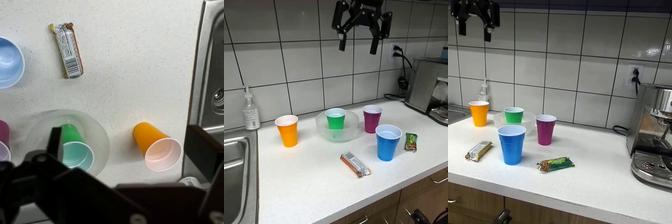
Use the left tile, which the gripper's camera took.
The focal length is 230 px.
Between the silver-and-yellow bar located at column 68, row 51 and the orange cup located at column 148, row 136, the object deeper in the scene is the orange cup.
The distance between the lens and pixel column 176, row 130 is 68.0 centimeters.
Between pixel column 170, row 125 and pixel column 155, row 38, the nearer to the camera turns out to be pixel column 155, row 38.
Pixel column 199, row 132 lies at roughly 15.4 centimeters from the camera.
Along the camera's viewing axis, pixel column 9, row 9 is 43.9 centimeters out.
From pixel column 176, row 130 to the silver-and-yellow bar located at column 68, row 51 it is 38.5 centimeters.
